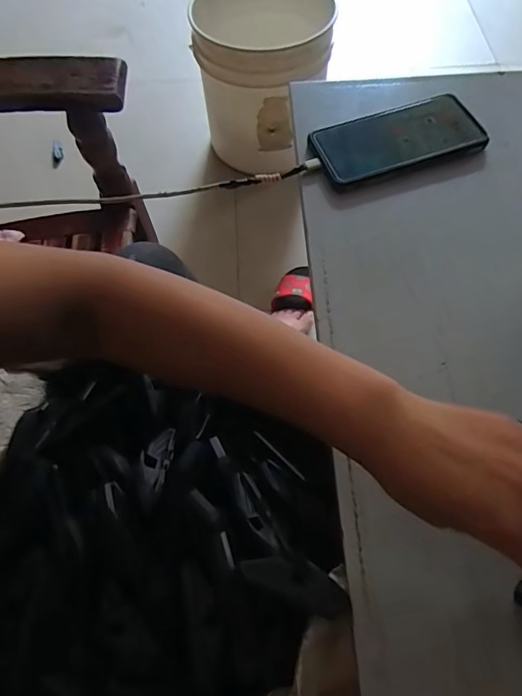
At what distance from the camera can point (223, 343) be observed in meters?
0.27

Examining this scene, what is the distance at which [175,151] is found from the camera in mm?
1579

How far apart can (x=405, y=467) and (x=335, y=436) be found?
0.04 metres

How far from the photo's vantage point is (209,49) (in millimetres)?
954

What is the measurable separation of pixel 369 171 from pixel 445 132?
0.305ft

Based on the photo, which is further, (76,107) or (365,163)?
(76,107)

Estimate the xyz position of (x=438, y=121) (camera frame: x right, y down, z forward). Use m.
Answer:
(0.182, -0.233, 0.469)

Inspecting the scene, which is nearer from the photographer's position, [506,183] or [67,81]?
[506,183]

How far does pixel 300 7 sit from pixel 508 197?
0.96 meters

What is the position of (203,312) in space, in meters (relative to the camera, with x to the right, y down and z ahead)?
(-0.033, -0.021, 0.277)

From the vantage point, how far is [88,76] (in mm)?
601

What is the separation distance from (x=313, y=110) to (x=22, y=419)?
1.353ft

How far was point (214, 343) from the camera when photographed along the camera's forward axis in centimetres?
27.2

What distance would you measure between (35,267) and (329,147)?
31.2cm

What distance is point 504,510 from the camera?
251 millimetres

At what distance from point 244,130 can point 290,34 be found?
13.37 inches

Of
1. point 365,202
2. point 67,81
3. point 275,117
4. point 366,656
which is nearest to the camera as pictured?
point 366,656

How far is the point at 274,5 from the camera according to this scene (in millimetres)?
1094

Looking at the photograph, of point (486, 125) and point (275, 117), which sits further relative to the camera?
point (275, 117)

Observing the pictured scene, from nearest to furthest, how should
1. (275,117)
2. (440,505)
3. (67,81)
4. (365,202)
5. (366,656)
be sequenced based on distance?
1. (440,505)
2. (366,656)
3. (365,202)
4. (67,81)
5. (275,117)

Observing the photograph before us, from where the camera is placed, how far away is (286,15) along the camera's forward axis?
1124mm

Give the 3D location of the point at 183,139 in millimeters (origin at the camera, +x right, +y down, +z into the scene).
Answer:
(-267, -722, 1592)

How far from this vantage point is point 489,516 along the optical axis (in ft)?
0.83
